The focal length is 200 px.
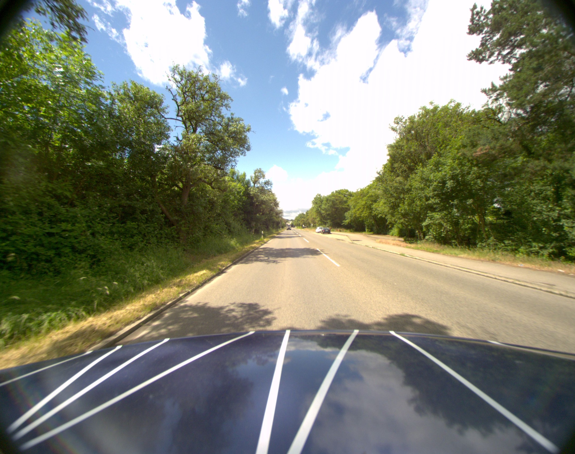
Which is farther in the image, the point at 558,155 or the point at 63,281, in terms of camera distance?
the point at 558,155

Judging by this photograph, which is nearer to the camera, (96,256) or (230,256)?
(96,256)

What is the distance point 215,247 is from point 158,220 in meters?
3.58

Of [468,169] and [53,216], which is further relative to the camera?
[468,169]

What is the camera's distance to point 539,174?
7.52 meters

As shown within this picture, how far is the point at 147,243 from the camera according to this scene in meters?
8.86

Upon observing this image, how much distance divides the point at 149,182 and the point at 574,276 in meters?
16.4

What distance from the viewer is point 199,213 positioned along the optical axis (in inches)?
439

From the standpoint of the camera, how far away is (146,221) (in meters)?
9.71

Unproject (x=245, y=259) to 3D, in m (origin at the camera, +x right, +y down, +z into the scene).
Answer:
(-2.23, 1.59, 10.50)

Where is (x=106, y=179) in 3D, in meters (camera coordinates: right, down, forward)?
(-7.35, -1.99, 8.14)

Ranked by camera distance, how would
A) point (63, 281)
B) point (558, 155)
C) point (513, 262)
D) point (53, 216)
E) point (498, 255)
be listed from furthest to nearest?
point (498, 255), point (513, 262), point (558, 155), point (53, 216), point (63, 281)

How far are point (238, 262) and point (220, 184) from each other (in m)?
6.86

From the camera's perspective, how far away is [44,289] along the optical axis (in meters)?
4.88

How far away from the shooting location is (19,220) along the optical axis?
5.26 m

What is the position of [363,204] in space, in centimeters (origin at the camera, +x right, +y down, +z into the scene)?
(1485, -496, 3989)

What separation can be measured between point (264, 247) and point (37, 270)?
12677 millimetres

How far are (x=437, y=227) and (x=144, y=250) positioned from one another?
683 inches

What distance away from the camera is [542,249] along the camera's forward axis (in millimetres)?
8098

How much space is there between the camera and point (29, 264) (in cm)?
487

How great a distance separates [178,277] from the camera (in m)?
7.65

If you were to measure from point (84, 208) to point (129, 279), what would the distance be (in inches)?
164

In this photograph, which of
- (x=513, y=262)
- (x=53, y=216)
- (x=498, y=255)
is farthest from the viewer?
(x=498, y=255)
